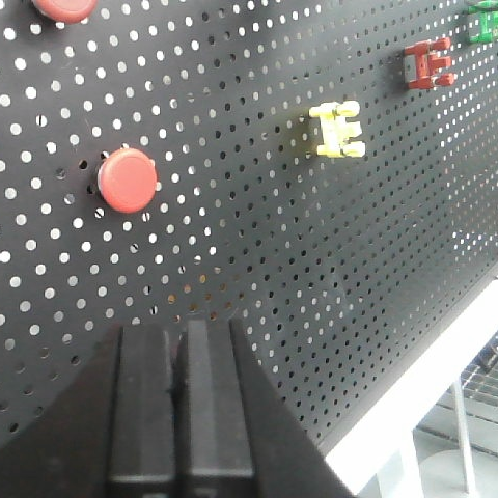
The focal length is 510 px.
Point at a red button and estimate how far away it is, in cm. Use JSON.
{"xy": [127, 175], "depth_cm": 30.2}
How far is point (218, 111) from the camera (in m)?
0.379
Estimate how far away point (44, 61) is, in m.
0.298
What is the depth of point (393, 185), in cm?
52.3
